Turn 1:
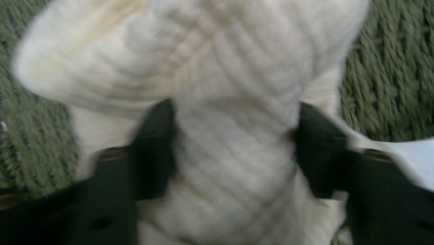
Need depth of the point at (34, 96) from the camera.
Roughly 10.5 centimetres from the viewpoint.
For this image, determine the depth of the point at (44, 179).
Roughly 11.0 centimetres.
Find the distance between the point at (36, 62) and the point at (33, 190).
6.4 centimetres
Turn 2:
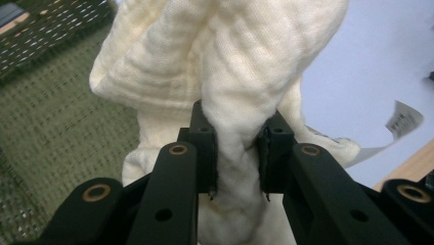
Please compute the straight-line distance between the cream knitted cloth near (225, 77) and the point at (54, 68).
About 34.6 centimetres, straight-line.
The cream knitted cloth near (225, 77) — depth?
It's 8.5 centimetres away.
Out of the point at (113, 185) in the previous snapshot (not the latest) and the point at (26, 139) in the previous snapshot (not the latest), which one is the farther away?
It's the point at (26, 139) in the previous snapshot (not the latest).
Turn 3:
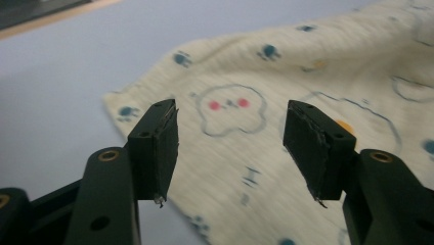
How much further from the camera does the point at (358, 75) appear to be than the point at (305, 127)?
My estimate is 11.5 centimetres.
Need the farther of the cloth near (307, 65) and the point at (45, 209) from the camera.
The cloth near (307, 65) sits farther back.
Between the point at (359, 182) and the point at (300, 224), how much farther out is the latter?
7.6 centimetres farther.
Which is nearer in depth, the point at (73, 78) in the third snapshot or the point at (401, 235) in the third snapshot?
The point at (401, 235) in the third snapshot is nearer the lens.
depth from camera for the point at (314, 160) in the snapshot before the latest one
Close to 7.2 centimetres.
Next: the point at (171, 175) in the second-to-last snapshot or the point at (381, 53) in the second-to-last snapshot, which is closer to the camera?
The point at (171, 175) in the second-to-last snapshot sits closer.
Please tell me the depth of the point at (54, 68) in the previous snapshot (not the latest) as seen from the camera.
32.5 centimetres.
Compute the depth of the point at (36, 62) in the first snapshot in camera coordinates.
Estimated at 9.1 centimetres.
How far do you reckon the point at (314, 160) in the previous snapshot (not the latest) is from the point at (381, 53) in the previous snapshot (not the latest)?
Close to 38.5 centimetres.
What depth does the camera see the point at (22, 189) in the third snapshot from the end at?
It's 11.0 centimetres away.
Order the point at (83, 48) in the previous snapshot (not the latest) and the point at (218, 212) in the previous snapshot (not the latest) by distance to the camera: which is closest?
It looks like the point at (218, 212) in the previous snapshot (not the latest) is nearer.
